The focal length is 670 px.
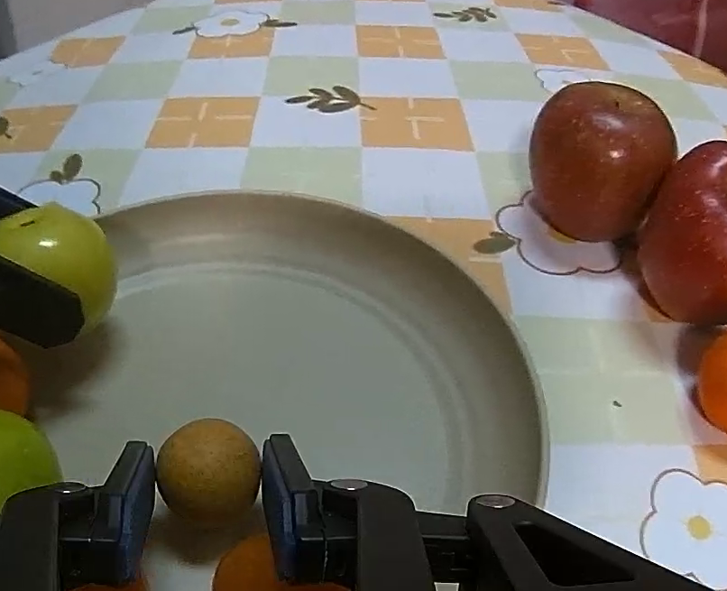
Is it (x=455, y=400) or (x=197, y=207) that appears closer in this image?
(x=455, y=400)

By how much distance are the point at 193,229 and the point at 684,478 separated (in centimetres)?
18.7

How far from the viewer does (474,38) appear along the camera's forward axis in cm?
41.9

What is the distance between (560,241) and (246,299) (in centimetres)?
13.0

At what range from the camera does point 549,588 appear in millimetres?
69

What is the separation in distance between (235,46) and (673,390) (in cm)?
33.2

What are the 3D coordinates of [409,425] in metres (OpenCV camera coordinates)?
(0.014, 0.037, 0.192)

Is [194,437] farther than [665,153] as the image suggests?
No

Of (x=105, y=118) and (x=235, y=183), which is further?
(x=105, y=118)

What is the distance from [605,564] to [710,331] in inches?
7.26

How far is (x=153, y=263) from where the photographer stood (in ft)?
0.760

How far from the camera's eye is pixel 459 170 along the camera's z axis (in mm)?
302

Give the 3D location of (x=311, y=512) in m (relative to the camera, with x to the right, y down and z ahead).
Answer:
(-0.007, 0.034, 0.103)

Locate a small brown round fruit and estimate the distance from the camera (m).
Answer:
(208,468), 0.133 m

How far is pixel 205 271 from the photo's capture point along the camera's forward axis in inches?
9.13

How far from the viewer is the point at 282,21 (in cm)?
44.2

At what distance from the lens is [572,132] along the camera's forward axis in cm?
24.1

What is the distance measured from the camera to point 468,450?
18.4 centimetres
